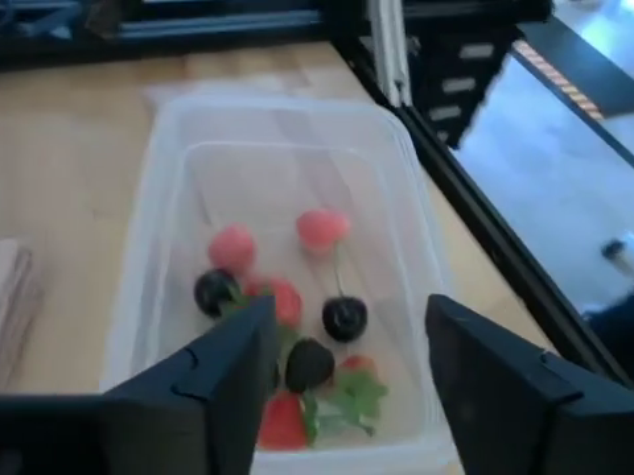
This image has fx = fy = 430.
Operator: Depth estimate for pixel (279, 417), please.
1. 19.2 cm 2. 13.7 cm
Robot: 1
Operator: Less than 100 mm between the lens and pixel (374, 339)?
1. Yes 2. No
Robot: 2
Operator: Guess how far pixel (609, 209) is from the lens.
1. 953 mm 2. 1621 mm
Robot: 2
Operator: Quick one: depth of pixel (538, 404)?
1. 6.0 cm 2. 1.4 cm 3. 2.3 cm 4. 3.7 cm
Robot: 1
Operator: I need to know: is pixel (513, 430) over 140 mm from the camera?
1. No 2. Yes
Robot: 1
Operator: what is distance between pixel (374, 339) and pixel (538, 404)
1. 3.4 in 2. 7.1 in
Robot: 2
